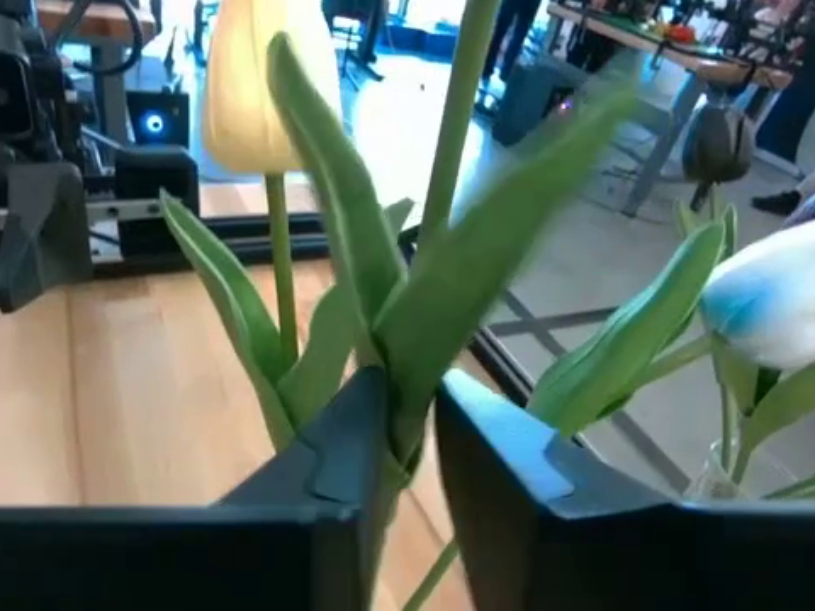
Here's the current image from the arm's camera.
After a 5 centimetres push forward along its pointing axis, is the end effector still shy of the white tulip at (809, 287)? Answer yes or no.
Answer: no
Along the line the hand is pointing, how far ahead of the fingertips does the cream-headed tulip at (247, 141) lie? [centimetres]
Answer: 4.6 centimetres or so.
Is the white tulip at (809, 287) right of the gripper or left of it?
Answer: Should be right.
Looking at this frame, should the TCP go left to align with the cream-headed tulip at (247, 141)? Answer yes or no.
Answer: yes
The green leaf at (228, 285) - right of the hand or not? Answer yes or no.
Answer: no
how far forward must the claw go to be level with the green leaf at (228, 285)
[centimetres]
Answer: Around 5.2 centimetres to go.
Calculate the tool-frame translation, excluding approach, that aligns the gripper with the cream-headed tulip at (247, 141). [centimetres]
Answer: Move the gripper 4.0 centimetres to the left and 4.5 centimetres up.
